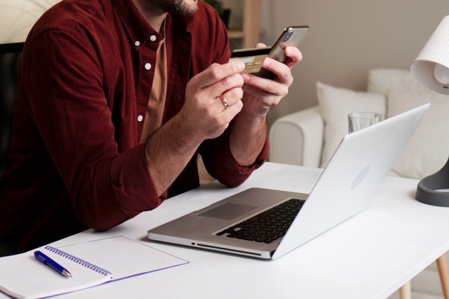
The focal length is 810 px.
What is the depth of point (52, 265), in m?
1.274
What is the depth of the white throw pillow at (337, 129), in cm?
353.1
